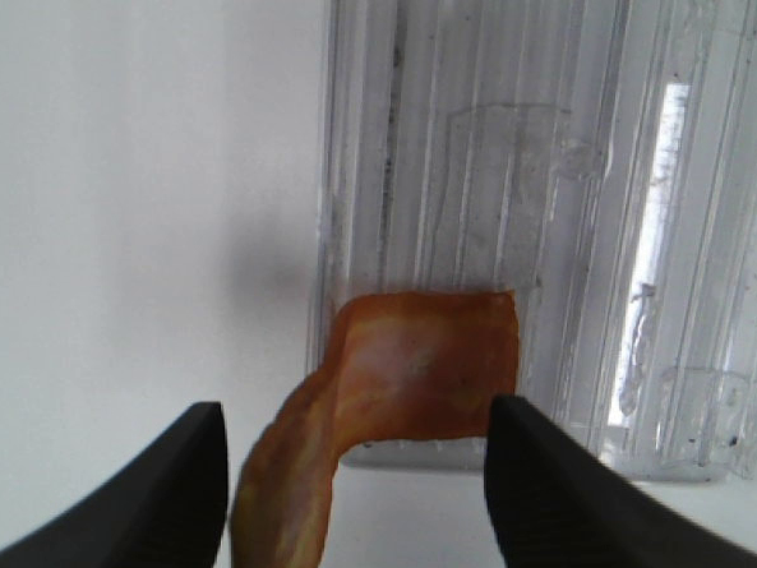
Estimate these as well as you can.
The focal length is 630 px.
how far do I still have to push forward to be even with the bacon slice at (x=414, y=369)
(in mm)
Around 53 millimetres.
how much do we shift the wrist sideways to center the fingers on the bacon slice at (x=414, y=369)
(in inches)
0.7 inches right.
